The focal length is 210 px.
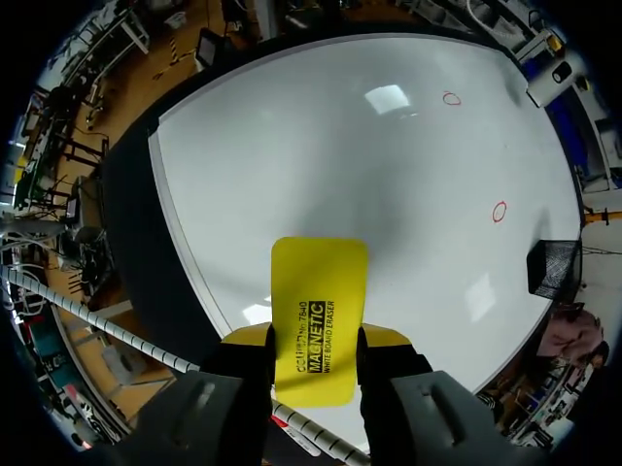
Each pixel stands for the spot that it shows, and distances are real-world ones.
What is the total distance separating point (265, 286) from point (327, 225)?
79 mm

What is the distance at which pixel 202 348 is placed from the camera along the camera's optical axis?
7.03 inches

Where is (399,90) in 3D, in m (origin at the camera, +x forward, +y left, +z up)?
(0.182, -0.099, 0.175)

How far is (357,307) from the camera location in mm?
93

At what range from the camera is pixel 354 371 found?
0.09 metres

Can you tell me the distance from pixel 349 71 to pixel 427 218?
0.631 feet

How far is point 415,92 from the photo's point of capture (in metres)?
0.18

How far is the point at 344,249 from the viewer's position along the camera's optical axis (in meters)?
0.10

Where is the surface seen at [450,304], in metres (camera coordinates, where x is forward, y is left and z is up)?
(0.183, -0.148, -0.074)

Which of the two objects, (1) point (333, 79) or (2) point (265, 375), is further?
(1) point (333, 79)

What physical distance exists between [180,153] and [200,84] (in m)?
0.11

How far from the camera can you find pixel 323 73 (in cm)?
18.1

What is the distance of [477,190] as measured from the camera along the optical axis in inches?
7.22

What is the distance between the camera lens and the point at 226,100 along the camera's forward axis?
0.18m

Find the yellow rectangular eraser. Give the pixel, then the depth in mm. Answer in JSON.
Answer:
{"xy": [316, 320], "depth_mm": 90}

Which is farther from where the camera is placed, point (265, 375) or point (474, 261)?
point (474, 261)

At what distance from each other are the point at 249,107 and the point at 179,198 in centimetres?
12.3
